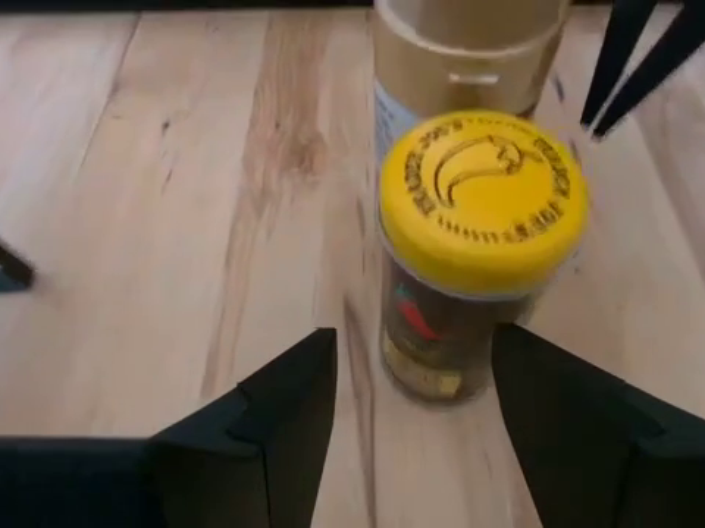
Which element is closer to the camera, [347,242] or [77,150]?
[347,242]

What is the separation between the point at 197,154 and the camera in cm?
26.8

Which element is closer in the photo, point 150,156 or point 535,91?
point 535,91

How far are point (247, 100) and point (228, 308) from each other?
14.0 centimetres

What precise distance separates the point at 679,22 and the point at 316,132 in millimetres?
181

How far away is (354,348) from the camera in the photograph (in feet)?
0.667

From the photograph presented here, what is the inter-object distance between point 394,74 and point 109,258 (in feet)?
0.544

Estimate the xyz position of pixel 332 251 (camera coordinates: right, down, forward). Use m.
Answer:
(-0.009, -0.006, 0.230)

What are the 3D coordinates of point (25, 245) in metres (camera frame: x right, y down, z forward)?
(-0.161, -0.009, 0.240)

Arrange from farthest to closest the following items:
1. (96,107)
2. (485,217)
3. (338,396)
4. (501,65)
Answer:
(96,107)
(338,396)
(501,65)
(485,217)

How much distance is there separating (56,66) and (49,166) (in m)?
0.092

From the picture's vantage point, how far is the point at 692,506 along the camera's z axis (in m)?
0.046

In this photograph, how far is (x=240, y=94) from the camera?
11.55 inches

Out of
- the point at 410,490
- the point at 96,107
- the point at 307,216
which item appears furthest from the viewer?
the point at 96,107

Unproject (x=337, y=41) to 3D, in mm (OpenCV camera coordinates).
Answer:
(-10, -148, 317)

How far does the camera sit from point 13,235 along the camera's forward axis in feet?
0.803

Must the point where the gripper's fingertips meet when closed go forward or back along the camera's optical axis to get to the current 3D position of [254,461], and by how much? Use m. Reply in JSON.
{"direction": "back", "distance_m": 0.053}

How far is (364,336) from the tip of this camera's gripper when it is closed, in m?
0.098

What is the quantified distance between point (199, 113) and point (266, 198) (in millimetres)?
81

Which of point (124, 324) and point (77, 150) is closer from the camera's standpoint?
point (124, 324)

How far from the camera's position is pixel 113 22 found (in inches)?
13.38

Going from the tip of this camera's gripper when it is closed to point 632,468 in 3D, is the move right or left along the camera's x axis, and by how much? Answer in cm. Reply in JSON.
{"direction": "right", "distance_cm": 1.9}

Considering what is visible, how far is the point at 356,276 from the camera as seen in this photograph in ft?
0.728

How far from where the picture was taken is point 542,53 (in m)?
0.137

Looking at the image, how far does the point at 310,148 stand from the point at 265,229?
0.058 m

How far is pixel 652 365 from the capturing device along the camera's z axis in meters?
0.192

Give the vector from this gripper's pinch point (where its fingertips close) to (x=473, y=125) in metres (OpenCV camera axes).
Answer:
(0.015, -0.055, 0.008)
